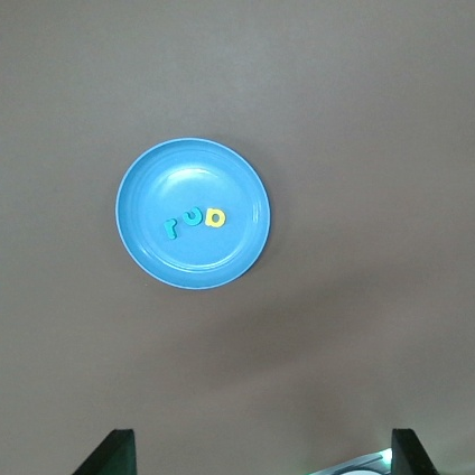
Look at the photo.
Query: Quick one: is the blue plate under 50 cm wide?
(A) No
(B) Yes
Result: B
